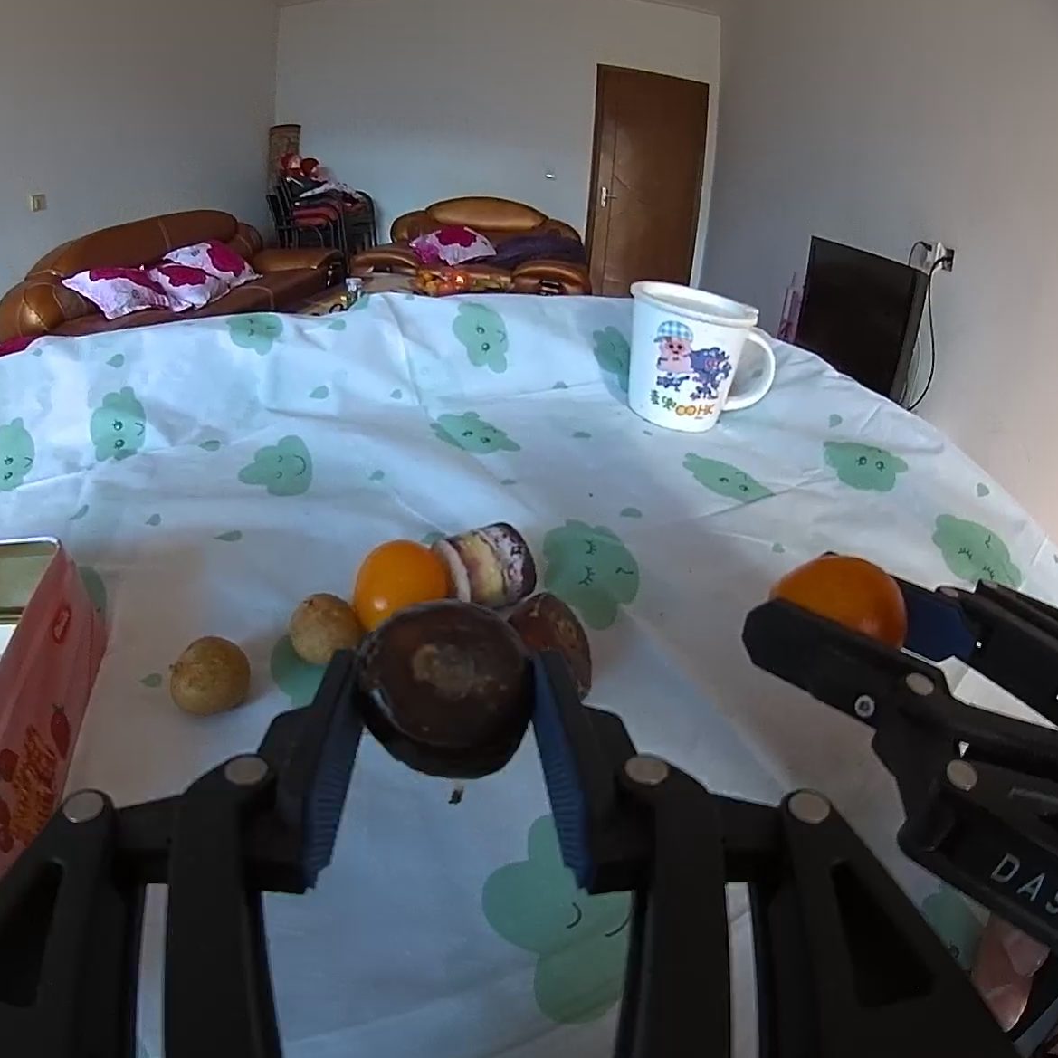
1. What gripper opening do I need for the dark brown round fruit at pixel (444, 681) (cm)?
3.5 centimetres
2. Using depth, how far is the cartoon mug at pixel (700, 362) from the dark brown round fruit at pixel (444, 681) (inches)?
13.2 inches
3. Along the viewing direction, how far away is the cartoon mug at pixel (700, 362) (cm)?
34.8 centimetres
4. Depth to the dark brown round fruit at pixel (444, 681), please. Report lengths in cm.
10.6 centimetres
